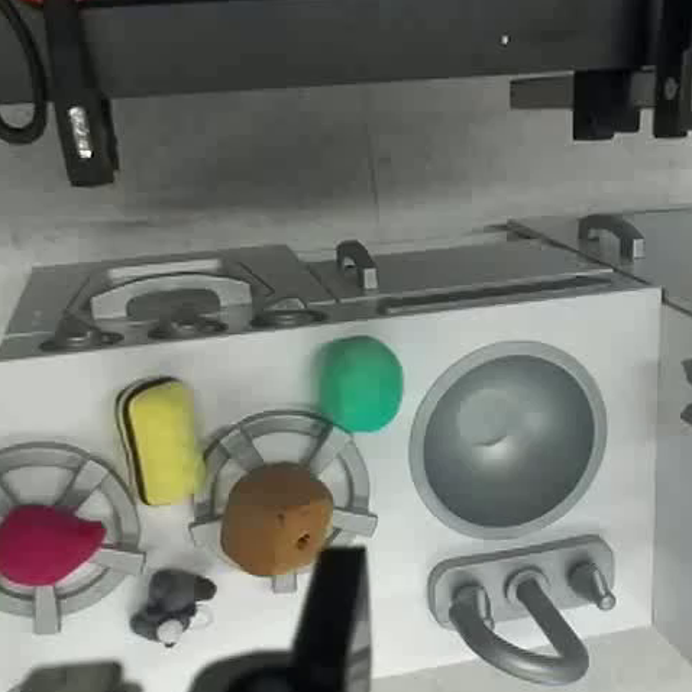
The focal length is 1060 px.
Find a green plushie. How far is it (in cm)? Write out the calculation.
Location: (361, 384)
Endpoints: (359, 336), (359, 433)
Apparent size = 433 − 336 = 97 px
Physical size ≈ 7.1 cm
Depth = focal length × physical size ÷ apparent size = 1060 × 7.1 ÷ 97 = 77.6 cm
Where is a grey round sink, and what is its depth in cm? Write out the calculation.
Location: (508, 449)
Endpoints: (410, 441), (605, 441)
Apparent size = 605 − 410 = 195 px
Physical size ≈ 16.1 cm
Depth = focal length × physical size ÷ apparent size = 1060 × 16.1 ÷ 195 = 87.5 cm
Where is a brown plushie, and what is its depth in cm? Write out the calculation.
Location: (275, 517)
Endpoints: (271, 578), (281, 462)
Apparent size = √((281 − 271)² + (578 − 462)²) = 116 px
Physical size ≈ 8.5 cm
Depth = focal length × physical size ÷ apparent size = 1060 × 8.5 ÷ 116 = 77.7 cm
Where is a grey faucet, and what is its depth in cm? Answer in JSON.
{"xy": [534, 665], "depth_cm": 80.1}
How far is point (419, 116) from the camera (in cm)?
118.3
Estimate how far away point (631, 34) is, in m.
0.67
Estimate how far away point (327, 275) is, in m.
0.93
